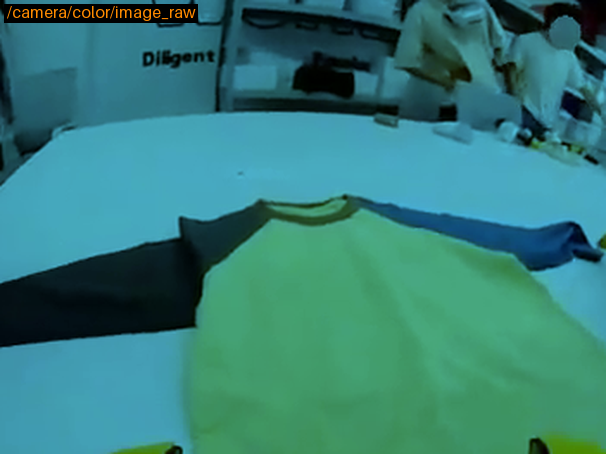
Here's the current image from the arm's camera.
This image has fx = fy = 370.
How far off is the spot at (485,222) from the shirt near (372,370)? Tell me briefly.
35.2 cm
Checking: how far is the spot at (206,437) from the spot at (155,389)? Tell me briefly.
They're about 5.1 cm apart.
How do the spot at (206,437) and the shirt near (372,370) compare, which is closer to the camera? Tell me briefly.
The spot at (206,437) is closer to the camera.
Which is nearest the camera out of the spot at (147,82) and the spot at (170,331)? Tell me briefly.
The spot at (170,331) is closer.
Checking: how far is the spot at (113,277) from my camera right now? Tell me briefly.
The depth is 30.7 cm.
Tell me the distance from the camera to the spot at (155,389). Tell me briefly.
The depth is 20.7 cm.
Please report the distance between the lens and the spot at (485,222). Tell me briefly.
Roughly 48.6 cm.
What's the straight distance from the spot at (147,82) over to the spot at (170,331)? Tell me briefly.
Best guess: 255.0 cm.
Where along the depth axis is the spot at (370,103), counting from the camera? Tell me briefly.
It's 235.8 cm away.
